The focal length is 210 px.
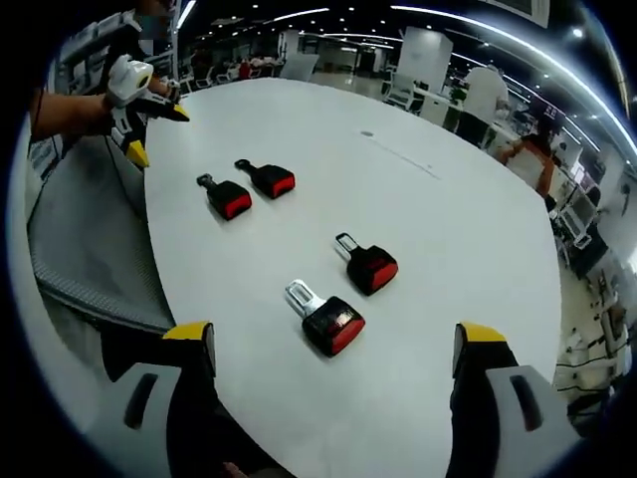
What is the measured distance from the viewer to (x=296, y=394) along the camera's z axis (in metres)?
0.16

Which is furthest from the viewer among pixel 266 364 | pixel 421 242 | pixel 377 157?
pixel 377 157

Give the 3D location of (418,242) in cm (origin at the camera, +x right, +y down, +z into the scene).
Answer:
(15.3, 0.7, 31.9)

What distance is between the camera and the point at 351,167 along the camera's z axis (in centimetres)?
46.0

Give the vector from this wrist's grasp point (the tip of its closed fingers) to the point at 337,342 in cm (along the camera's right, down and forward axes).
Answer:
(0.9, 3.8, 6.0)

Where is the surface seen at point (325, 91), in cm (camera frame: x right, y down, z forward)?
(0.9, -84.6, 100.0)

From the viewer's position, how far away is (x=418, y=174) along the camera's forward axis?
0.49 m

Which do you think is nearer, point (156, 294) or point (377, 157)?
point (156, 294)

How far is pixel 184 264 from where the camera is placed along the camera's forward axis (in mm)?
242

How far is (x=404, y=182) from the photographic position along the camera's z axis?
44.5cm

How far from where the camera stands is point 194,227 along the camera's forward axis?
0.944 feet

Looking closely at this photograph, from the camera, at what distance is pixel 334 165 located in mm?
457

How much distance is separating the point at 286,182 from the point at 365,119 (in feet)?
2.00

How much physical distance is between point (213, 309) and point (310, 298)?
0.377 feet

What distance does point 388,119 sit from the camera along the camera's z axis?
2.640ft

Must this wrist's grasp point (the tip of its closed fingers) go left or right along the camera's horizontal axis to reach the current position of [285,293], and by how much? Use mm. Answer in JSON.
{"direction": "left", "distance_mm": 50}

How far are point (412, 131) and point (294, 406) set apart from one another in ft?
3.07

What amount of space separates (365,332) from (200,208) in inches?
12.60

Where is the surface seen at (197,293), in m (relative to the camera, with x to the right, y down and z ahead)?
(-0.155, 0.067, 0.218)

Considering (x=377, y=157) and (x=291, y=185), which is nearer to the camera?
(x=291, y=185)

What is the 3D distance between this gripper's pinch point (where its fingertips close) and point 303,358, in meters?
0.09

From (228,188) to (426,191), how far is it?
1.342 ft

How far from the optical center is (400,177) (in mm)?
459

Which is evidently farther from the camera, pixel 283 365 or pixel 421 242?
pixel 421 242

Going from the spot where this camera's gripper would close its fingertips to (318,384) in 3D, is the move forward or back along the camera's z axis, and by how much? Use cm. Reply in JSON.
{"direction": "forward", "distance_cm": 4.5}

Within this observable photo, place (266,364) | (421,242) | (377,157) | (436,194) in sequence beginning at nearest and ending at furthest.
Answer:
(266,364), (421,242), (436,194), (377,157)

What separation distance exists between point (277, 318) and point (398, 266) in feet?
0.58
